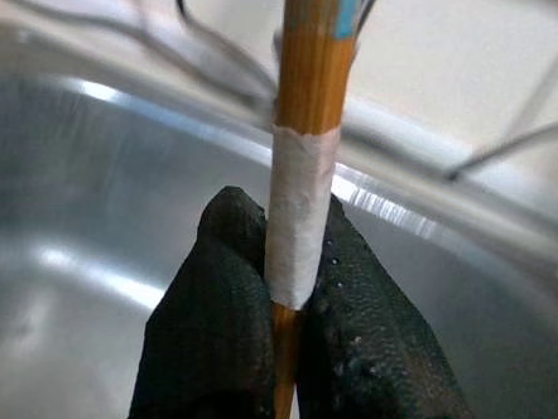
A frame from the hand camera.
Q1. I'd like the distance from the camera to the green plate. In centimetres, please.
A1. The camera can't see the green plate from here.

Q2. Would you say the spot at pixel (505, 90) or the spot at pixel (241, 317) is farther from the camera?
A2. the spot at pixel (505, 90)

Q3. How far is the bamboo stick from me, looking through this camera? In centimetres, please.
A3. approx. 5.9 cm

